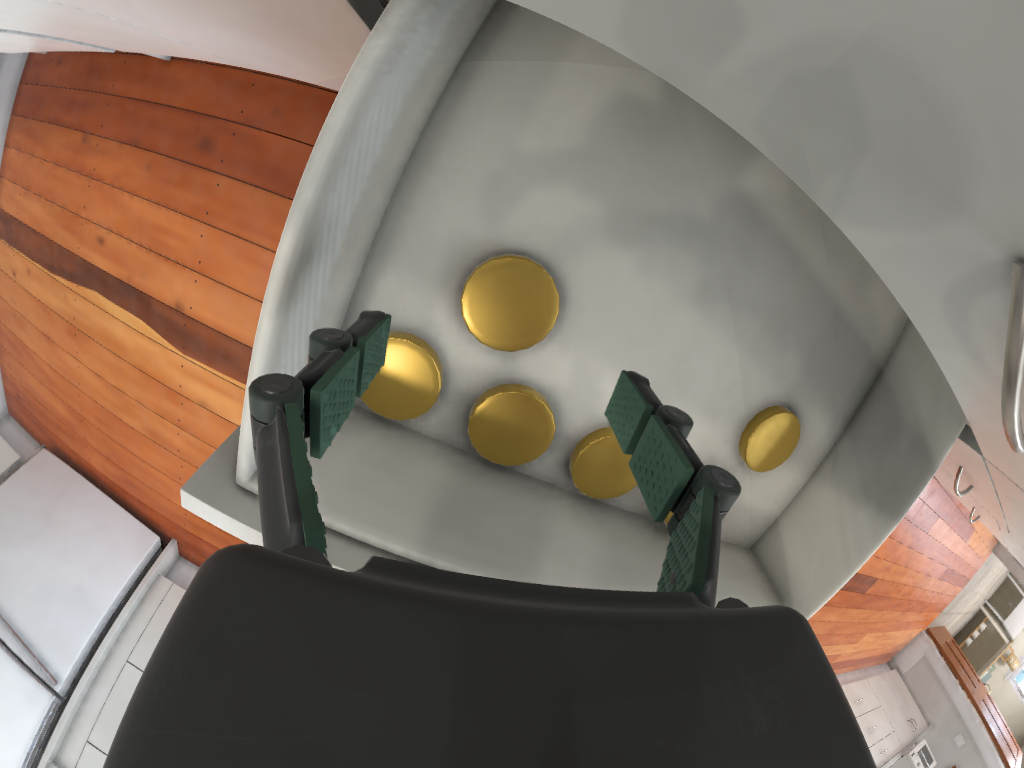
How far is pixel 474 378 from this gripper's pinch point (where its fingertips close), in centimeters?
16.8

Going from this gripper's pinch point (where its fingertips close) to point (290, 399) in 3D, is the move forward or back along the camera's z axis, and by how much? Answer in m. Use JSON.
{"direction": "back", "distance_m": 0.075}

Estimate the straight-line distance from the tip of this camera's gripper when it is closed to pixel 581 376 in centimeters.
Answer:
17.9

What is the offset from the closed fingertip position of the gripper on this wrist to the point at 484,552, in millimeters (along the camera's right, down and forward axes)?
(-15, 117, 95)

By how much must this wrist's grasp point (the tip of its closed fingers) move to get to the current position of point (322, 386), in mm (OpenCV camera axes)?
(-49, 3, -64)

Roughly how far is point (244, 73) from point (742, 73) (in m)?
0.844

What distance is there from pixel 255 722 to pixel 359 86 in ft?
0.647

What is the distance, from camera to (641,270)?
303mm

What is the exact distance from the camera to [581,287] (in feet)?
1.010

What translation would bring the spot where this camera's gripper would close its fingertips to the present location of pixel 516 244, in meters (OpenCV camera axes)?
(0.007, -0.101, 0.123)

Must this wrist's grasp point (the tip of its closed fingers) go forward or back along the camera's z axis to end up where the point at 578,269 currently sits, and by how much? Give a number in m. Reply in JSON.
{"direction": "forward", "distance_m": 0.132}

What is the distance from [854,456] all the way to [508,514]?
393mm

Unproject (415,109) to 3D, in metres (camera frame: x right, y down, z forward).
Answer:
(-0.061, -0.174, 0.216)

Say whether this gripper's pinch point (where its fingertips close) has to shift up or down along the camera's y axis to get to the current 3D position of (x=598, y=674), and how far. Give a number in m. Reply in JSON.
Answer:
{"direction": "down", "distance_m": 0.034}

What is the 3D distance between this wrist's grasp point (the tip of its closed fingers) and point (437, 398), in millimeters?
168

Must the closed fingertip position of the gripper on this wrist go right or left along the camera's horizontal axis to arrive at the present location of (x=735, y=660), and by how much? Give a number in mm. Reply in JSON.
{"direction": "right", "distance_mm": 33}

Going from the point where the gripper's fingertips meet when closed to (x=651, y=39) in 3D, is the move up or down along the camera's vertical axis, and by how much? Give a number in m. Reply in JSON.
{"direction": "up", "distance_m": 0.103}

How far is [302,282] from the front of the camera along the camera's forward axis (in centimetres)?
19.0

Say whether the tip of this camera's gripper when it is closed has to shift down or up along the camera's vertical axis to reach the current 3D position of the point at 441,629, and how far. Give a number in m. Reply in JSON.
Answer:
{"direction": "down", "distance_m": 0.028}

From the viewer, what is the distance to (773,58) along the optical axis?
6.6cm
